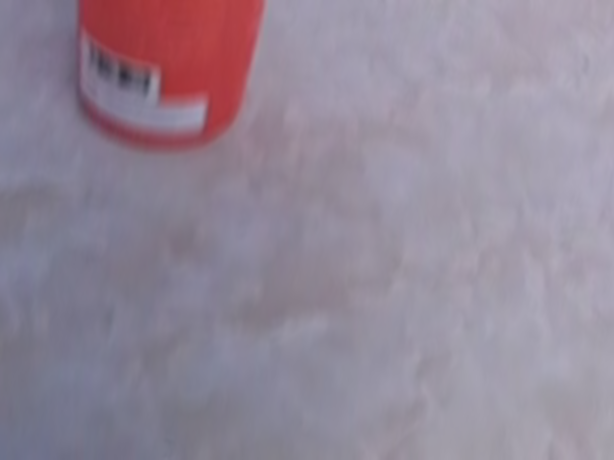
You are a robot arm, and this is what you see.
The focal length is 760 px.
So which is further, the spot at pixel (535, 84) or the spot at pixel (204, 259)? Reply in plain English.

The spot at pixel (535, 84), I'd say.

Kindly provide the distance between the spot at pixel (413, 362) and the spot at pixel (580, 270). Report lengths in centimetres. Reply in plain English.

The distance is about 7.4 centimeters.

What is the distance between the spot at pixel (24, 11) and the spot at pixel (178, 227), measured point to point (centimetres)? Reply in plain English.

They're about 10.8 centimeters apart.

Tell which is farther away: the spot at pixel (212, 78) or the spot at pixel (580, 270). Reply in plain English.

the spot at pixel (580, 270)

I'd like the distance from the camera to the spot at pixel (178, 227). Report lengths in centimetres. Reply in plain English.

Somewhere near 20.8 centimeters.

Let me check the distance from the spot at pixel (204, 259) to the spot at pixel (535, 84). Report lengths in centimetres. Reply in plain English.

Roughly 16.0 centimeters.

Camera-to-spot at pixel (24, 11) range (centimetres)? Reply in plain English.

Roughly 24.8 centimeters.

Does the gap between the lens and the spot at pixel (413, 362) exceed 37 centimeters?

no

